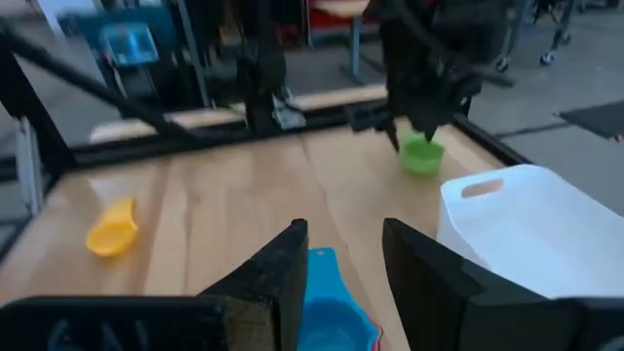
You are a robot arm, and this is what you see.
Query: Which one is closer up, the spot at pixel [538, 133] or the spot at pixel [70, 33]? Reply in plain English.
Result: The spot at pixel [538, 133] sits closer.
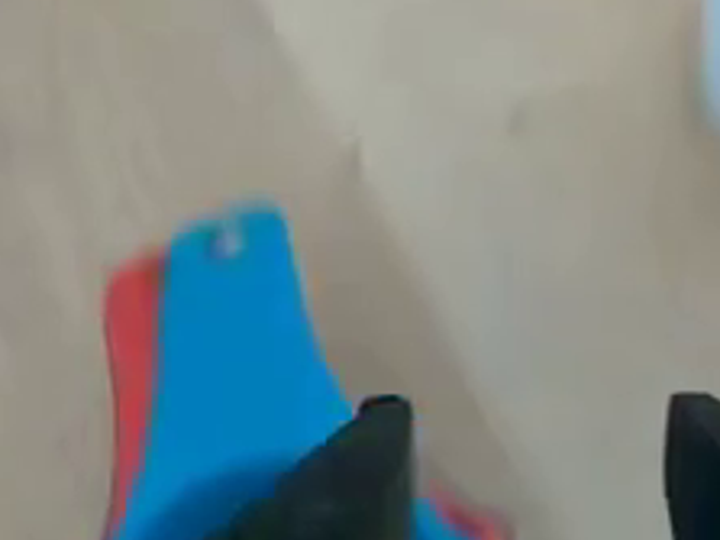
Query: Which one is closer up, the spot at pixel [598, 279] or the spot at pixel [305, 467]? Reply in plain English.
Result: The spot at pixel [305, 467] sits closer.
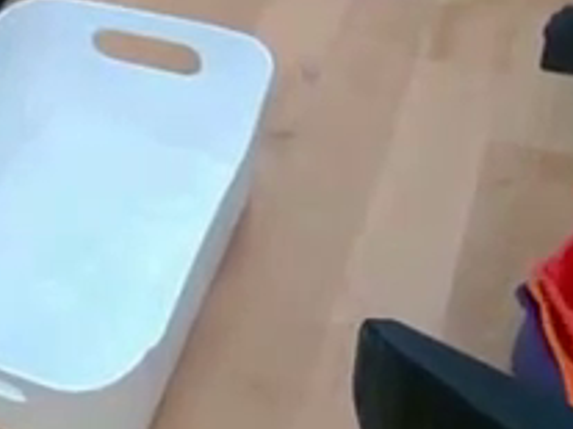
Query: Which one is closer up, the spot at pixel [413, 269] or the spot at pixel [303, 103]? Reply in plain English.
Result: The spot at pixel [413, 269] sits closer.
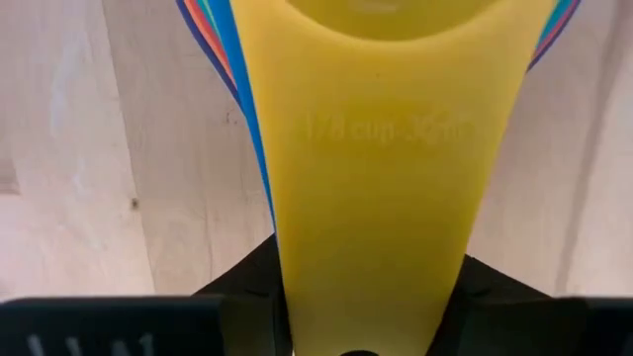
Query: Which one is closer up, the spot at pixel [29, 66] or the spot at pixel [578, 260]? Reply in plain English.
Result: The spot at pixel [29, 66] sits closer.
